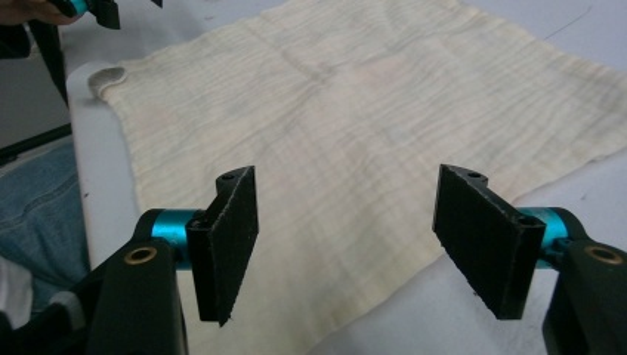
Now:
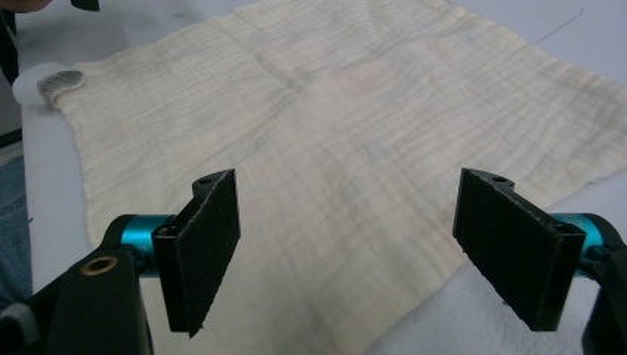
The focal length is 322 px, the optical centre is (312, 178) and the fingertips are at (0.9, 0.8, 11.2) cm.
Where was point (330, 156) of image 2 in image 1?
[353, 138]
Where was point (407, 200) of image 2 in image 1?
[423, 175]
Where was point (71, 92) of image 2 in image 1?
[116, 86]
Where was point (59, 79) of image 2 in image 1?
[105, 74]
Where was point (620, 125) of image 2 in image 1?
[622, 109]
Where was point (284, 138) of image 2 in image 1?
[311, 123]
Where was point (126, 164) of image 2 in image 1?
[168, 147]
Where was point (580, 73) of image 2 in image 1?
[586, 64]
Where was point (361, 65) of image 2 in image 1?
[380, 60]
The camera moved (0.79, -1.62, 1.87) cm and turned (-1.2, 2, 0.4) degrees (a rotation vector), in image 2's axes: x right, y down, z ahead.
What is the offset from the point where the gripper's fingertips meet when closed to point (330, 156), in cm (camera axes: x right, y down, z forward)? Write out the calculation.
Same point in image 1: (353, 138)
Lens distortion: small
With the camera's turn undone = (353, 138) rotated by (1.2, -2, -0.4) degrees = (341, 131)
Shift in y = 131 - 156 = -25 px
Pixels from centre = 131 - 178 = -47 px
Depth = (focal length * move down - pixels from centre * move ahead) / shift = (322 * (-1.62) - (-47) * 1.87) / (-25) = (-521.64 - (-87.89)) / (-25) = -433.75 / (-25) = 17.4 cm
Right of the camera = (x - centre x) * depth / focal length = (330 - 312) * 17.4 / 322 = 1.0 cm
Down from the camera = (y - centre y) * depth / focal length = (156 - 178) * 17.4 / 322 = -1.2 cm
From the fingertips = (right, down, depth) - fingertips = (1.0, -1.2, 17.4) - (0.9, 0.8, 11.2) = (0.1, -2.0, 6.2) cm
Between the fingers? no
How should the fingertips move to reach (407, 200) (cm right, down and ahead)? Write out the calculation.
Same point in image 1: (423, 175)
Lens distortion: small
With the camera's turn undone = (423, 175) rotated by (1.2, -2, -0.4) degrees = (411, 168)
Shift in y = 168 - 200 = -32 px
Pixels from centre = 168 - 178 = -10 px
Depth = (focal length * move down - pixels from centre * move ahead) / shift = (322 * (-1.62) - (-10) * 1.87) / (-32) = (-521.64 - (-18.7)) / (-32) = -502.94 / (-32) = 15.7 cm
Right of the camera = (x - centre x) * depth / focal length = (407 - 312) * 15.7 / 322 = 4.6 cm
Down from the camera = (y - centre y) * depth / focal length = (200 - 178) * 15.7 / 322 = 1.1 cm
From the fingertips = (right, down, depth) - fingertips = (4.6, 1.1, 15.7) - (0.9, 0.8, 11.2) = (3.7, 0.3, 4.5) cm
Between the fingers? no
